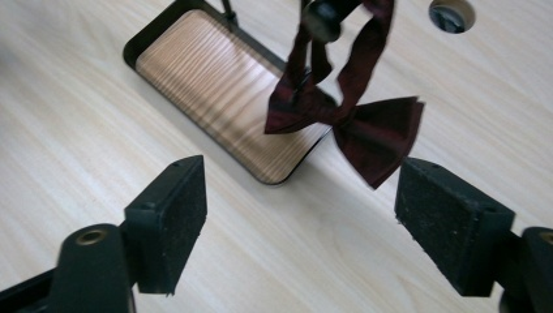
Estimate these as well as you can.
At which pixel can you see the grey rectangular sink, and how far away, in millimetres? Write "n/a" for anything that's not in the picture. n/a
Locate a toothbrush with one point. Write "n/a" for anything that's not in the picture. n/a
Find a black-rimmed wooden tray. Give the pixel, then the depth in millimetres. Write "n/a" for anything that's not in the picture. (140, 41), 280 millimetres
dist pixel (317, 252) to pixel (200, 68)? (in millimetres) My estimate is 211 millimetres.
